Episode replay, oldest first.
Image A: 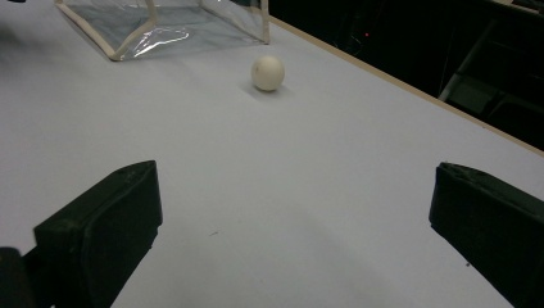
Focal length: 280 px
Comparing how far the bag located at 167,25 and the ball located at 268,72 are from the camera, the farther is the bag.
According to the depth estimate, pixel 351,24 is 176.3 cm from the camera.
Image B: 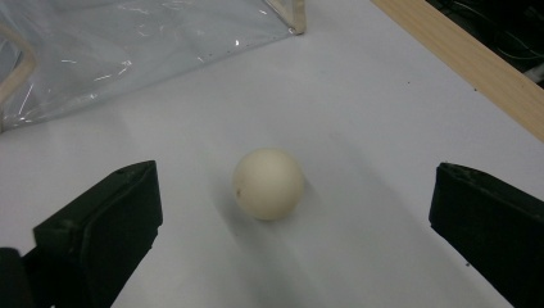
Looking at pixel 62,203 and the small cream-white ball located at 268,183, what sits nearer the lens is the small cream-white ball located at 268,183.
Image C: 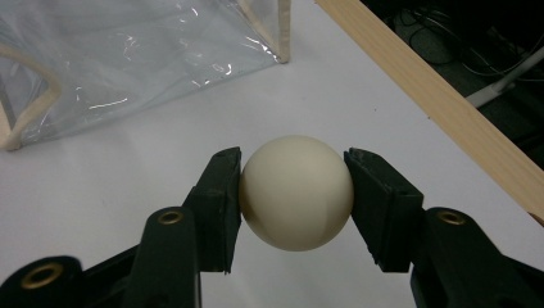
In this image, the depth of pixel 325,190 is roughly 8.0 cm.
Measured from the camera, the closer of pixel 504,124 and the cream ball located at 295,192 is the cream ball located at 295,192.
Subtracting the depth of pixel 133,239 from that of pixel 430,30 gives 125.3 cm.
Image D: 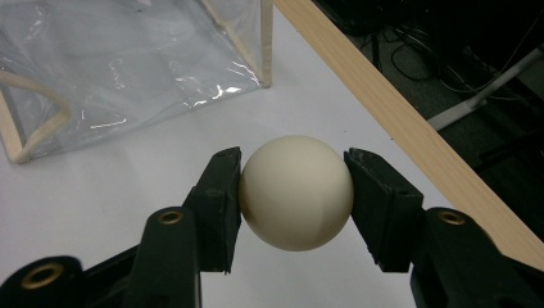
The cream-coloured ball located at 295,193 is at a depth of 7.9 cm.
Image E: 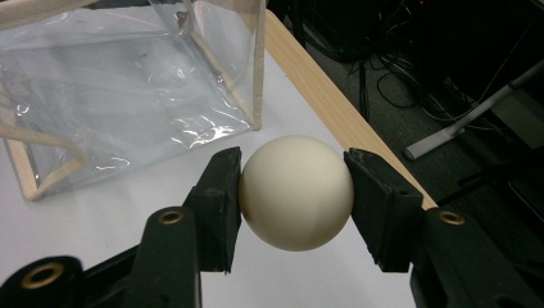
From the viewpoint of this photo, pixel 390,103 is 146.7 cm away.
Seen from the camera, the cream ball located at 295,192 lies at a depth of 8.1 cm.
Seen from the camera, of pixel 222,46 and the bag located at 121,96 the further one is pixel 222,46.
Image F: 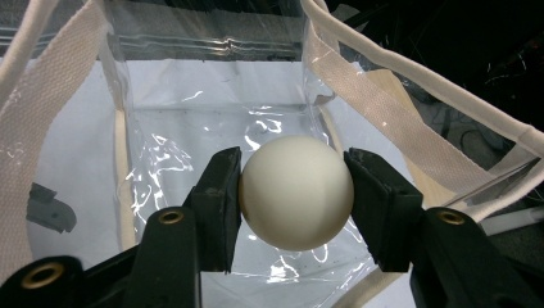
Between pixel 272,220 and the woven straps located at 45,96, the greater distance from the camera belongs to the woven straps located at 45,96.
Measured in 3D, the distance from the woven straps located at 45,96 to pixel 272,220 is 12.2 cm.
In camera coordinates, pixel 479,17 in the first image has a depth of 130.6 cm.
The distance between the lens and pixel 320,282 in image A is 16.8 cm.
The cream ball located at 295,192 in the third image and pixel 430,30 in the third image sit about 171.4 cm from each other.
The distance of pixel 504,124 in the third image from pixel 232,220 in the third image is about 151.0 cm.
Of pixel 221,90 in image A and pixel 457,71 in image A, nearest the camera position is pixel 221,90 in image A.
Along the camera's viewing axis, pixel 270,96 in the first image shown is 32.8 cm out.
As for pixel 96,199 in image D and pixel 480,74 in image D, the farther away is pixel 480,74 in image D.
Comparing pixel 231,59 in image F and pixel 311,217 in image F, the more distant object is pixel 231,59 in image F.
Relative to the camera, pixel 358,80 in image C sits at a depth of 29.3 cm.
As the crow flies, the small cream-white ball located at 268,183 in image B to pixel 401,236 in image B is 9.2 cm.
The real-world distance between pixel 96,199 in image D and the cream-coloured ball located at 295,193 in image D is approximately 20.8 cm.
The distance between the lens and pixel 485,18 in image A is 128.1 cm.
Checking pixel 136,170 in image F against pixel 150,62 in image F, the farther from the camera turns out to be pixel 150,62 in image F.
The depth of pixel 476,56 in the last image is 119.6 cm.
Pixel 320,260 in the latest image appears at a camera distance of 28.4 cm.
